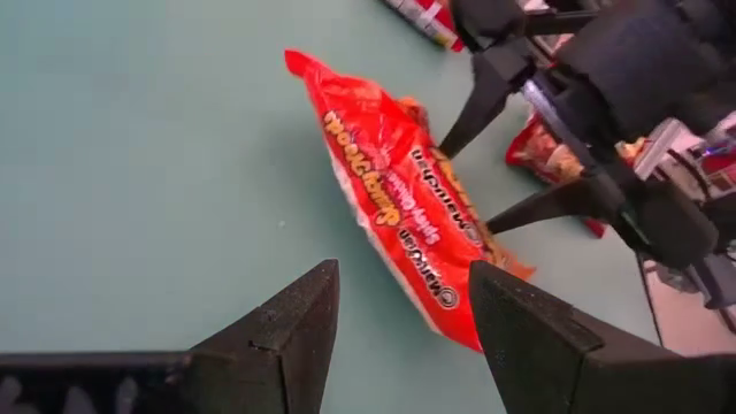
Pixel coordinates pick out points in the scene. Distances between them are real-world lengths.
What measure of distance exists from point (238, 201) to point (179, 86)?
0.06 m

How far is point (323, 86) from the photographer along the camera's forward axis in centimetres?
16.5

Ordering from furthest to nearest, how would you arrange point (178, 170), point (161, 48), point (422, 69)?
point (422, 69)
point (161, 48)
point (178, 170)

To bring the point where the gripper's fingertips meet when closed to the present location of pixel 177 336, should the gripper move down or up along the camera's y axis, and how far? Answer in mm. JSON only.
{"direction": "down", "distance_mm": 22}

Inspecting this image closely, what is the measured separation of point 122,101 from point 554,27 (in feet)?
1.56

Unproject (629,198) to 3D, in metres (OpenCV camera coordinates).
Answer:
(0.139, -0.006, 0.198)

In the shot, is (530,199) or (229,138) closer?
(229,138)

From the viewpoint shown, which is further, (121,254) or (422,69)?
(422,69)

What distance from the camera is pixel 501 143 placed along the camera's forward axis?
1.066ft

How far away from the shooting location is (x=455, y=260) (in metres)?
0.16

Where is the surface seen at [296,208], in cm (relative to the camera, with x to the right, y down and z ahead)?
(-3.4, -0.1, 17.1)

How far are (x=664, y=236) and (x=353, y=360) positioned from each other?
17.1 centimetres

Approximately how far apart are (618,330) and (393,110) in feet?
0.42

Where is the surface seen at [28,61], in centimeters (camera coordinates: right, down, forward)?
(-12.6, -5.5, 13.6)

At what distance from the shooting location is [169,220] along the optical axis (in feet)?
0.45

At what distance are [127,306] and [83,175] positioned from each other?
4.9cm

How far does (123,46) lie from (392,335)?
174 mm

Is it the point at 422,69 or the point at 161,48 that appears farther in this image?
the point at 422,69

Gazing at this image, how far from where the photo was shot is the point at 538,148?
0.31m

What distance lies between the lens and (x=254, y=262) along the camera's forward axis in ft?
0.49

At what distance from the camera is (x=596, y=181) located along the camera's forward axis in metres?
0.20

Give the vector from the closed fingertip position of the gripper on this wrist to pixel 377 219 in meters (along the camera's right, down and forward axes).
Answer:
(-0.007, -0.015, 0.049)

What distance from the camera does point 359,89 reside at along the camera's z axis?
0.17m

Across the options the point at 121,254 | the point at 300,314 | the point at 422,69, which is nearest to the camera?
the point at 300,314

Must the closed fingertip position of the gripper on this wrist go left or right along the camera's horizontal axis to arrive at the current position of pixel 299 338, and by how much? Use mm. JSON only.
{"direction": "left", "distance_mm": 23}

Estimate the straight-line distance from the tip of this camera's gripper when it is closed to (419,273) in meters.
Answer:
0.05

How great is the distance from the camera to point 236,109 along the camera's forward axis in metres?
0.18
